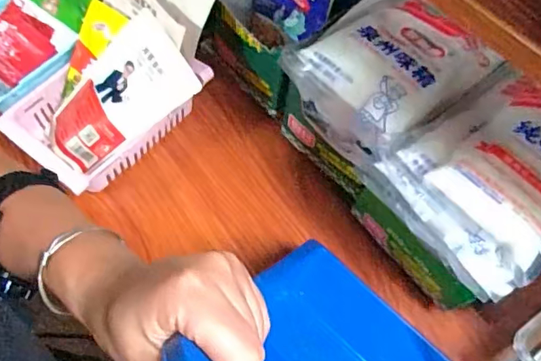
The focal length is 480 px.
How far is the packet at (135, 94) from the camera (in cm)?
57.6
